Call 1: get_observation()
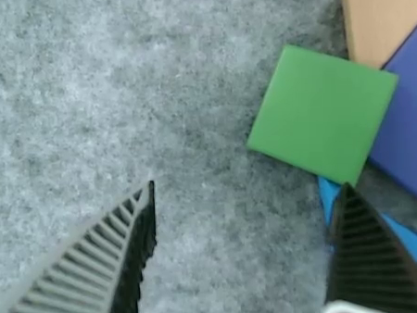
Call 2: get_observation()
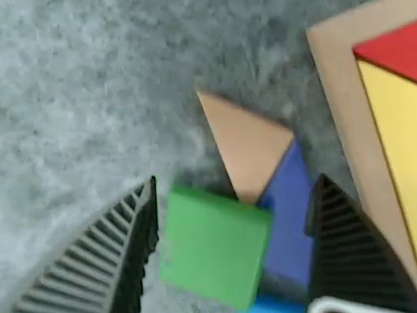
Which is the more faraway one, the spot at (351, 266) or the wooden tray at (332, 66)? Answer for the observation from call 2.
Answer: The wooden tray at (332, 66).
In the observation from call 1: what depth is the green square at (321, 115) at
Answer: 5.0 inches.
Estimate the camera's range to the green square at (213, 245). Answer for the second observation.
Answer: 5.6 inches.
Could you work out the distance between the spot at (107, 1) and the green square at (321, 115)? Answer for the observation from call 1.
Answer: 3.1 inches.
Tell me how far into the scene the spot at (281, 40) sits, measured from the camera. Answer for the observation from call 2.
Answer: 5.2 inches.
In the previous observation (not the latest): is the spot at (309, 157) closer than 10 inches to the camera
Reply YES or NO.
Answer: YES.
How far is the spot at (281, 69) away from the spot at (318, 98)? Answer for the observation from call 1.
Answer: 0.6 inches.
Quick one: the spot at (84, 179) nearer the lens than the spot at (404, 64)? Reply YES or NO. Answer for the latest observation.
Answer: NO.
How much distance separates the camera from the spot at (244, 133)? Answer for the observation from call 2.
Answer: 5.4 inches.
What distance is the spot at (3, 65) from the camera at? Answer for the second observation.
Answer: 5.2 inches.
